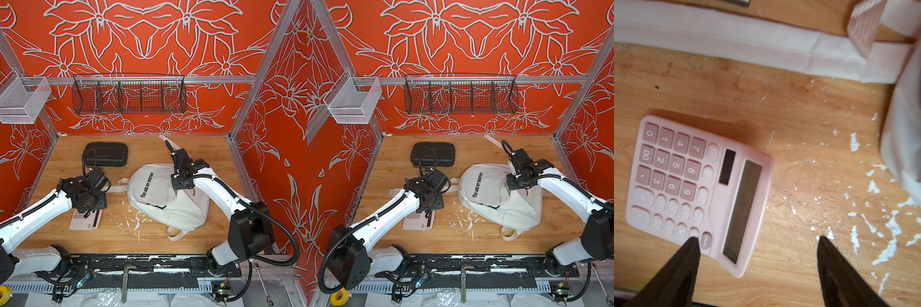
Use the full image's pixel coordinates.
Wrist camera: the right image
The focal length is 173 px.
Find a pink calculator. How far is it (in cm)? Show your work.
Position in the image: (698, 186)
Edges: (678, 244), (713, 134)
Size in pixels = √((713 - 678)² + (244 - 134)²) = 115 px
Actual size ≈ 11.9 cm
Depth = focal length × actual size / size in pixels = 173 × 11.9 / 115 = 17.9 cm
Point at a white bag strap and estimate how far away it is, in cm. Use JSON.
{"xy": [693, 34], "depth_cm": 17.6}
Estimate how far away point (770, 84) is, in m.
0.184
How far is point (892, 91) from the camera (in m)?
0.185
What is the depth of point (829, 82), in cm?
18.4
